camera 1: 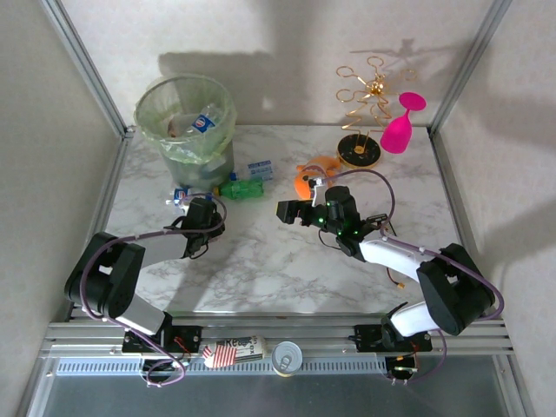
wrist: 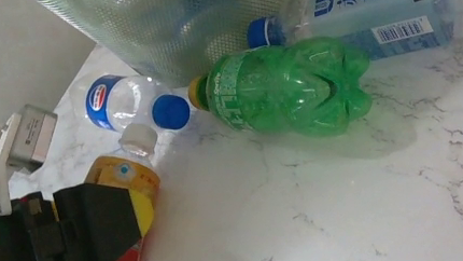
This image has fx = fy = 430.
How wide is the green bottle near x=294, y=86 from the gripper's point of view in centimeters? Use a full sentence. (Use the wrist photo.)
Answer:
To fit around the green bottle near x=294, y=86, the fingers should spread 5.3 cm.
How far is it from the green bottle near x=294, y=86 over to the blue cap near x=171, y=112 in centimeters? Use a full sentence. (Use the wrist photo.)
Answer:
A straight line from the green bottle near x=294, y=86 to the blue cap near x=171, y=112 would be 14.5 cm long.
